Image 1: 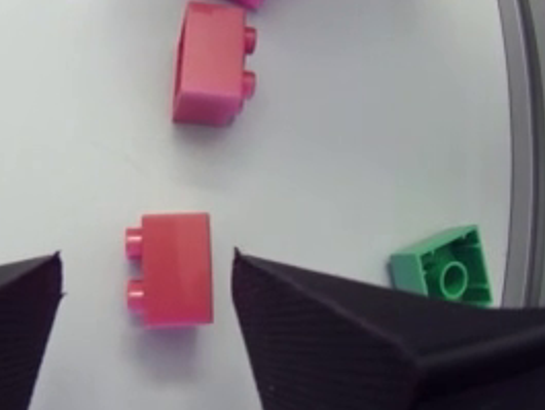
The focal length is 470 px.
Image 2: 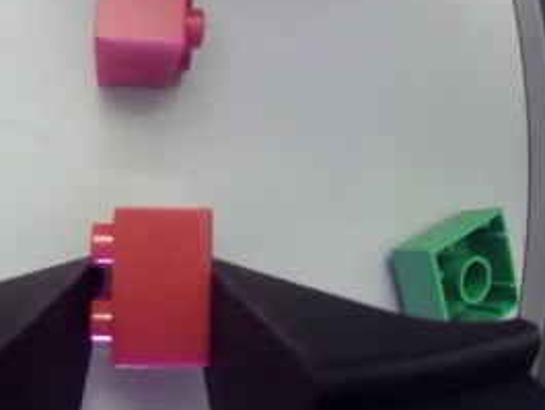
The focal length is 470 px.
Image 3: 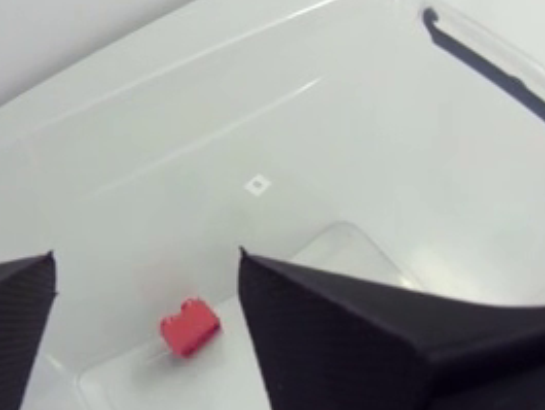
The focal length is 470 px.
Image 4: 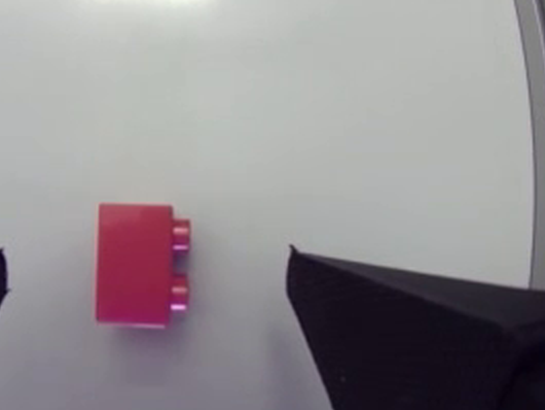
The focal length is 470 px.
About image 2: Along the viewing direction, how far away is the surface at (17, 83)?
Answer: 0.106 meters
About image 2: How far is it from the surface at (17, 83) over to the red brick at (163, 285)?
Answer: 0.068 meters
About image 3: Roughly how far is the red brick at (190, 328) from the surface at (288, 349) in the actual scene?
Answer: 0.189 meters
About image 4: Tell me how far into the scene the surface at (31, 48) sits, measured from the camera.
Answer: 0.142 meters
